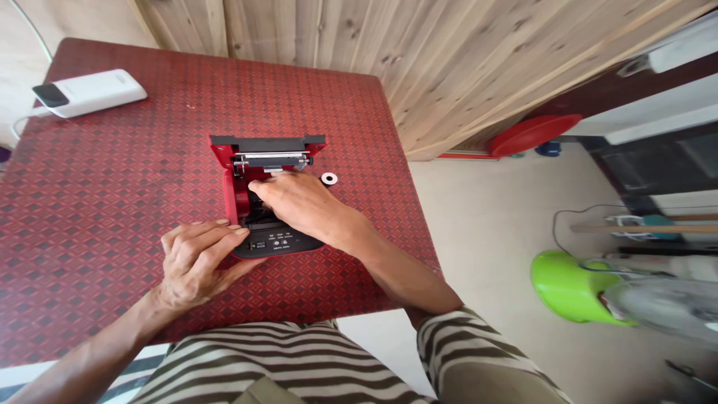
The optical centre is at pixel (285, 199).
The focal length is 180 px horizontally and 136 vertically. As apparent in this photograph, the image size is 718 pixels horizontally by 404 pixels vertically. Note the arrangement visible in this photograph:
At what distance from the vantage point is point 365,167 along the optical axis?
392 mm

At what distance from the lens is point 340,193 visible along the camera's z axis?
363 millimetres

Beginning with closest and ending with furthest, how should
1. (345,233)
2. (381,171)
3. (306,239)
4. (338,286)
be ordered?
(345,233), (306,239), (338,286), (381,171)

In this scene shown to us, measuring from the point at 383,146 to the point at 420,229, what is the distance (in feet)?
0.834

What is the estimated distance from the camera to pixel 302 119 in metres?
0.402

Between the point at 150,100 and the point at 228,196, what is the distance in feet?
1.094

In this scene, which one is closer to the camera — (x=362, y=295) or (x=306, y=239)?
(x=306, y=239)

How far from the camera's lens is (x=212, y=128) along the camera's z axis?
35.3 cm

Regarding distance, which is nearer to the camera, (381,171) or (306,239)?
(306,239)

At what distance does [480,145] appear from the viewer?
1.529 meters

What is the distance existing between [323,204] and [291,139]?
9.5 centimetres

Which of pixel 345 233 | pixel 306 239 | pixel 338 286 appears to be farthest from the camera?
pixel 338 286

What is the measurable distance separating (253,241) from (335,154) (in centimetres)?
30.1

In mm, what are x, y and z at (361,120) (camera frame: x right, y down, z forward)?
(181, -251, 430)

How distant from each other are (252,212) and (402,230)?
308 mm

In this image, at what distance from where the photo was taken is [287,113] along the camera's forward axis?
1.310ft

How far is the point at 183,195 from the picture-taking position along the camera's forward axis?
308mm

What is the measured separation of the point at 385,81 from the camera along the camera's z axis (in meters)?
0.646

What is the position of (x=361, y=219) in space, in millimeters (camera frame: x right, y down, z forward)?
(76, 25, 180)

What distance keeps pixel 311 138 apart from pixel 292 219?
11.6 centimetres

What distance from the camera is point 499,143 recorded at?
1.493 metres

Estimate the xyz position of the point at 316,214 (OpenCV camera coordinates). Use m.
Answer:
(0.030, 0.018, 0.174)

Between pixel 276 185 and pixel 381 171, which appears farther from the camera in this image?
pixel 381 171
